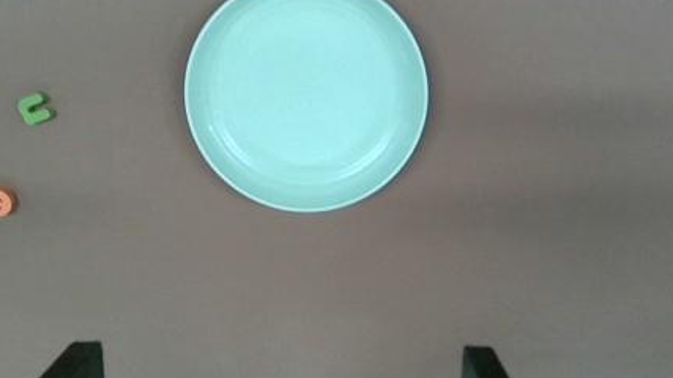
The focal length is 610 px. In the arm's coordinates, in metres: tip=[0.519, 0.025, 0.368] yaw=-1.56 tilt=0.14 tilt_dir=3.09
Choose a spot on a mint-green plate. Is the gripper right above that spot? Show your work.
Mint-green plate: pixel (304, 79)
Going straight down, the gripper lands at: (314, 98)
Error right in the picture ≈ -0.007 m
Error up in the picture ≈ 0.016 m
Picture right, in the arm's axes = (cos(yaw), sin(yaw)) = (cos(-1.56), sin(-1.56)) = (0.011, -1.000)
Picture up, in the arm's axes = (-sin(yaw), cos(yaw)) = (1.000, 0.011)
Move = error right * picture right + error up * picture up = -0.007 * (0.011, -1.000) + 0.016 * (1.000, 0.011) = (0.016, 0.007) m
Target = tip + move = (0.519, 0.025) + (0.016, 0.007) = (0.535, 0.032) m
Length of the move = sqrt(0.016^2 + 0.007^2) = 0.017 m
Lined up (within 0.02 m)? 0.017 < 0.02, so yes
